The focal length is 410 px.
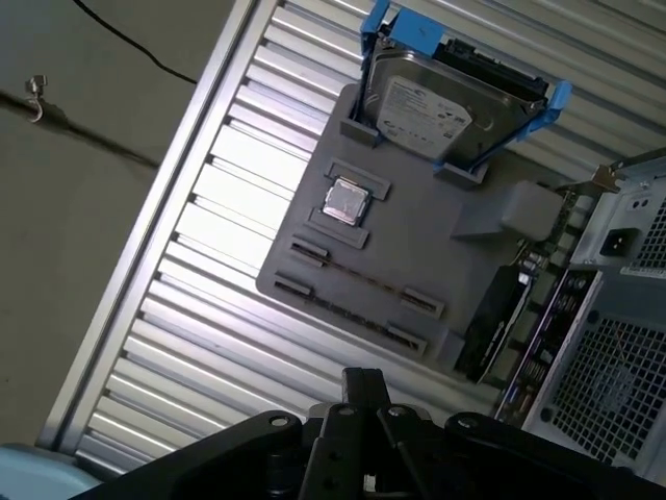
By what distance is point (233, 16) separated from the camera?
1.230 feet

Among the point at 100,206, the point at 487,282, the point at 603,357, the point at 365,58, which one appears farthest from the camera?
the point at 100,206

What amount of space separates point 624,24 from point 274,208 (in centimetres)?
36.4

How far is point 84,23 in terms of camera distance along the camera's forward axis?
1.147 m

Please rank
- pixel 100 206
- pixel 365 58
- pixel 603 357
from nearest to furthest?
1. pixel 365 58
2. pixel 603 357
3. pixel 100 206

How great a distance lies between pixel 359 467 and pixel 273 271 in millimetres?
294

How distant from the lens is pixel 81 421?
381 millimetres

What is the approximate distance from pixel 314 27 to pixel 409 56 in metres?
0.190

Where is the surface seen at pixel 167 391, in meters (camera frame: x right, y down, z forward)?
(-0.155, 0.128, 0.382)

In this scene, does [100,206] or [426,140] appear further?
[100,206]

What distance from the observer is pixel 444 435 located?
4.00 inches

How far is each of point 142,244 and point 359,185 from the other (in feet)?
0.677

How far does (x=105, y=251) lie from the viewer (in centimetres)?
113.6

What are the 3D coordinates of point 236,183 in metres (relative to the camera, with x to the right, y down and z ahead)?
(-0.089, -0.065, 0.378)

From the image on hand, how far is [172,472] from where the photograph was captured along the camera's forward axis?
8.2 centimetres

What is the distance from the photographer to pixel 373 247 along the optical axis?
0.370 m

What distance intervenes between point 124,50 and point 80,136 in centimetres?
27.2

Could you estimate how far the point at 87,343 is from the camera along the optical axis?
1.241 feet

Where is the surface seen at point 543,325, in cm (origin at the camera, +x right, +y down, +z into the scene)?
(18.6, 6.3, 36.2)

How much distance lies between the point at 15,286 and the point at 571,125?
1390mm

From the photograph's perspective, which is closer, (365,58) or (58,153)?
(365,58)

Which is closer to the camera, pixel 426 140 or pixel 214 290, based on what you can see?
pixel 426 140

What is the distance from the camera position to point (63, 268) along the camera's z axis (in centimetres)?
114.6
